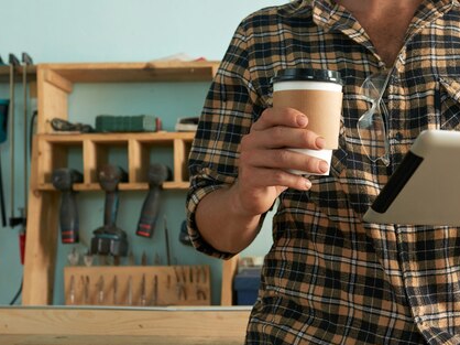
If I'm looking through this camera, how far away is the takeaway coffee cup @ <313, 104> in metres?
1.15 m
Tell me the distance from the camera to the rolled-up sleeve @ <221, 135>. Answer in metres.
1.44 m
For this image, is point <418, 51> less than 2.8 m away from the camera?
Yep
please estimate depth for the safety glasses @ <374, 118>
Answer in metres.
1.37 m
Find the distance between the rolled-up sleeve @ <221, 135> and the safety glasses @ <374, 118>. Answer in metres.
0.21 m
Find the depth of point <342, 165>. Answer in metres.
1.35 m
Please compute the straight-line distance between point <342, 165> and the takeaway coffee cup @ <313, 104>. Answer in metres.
0.21 m
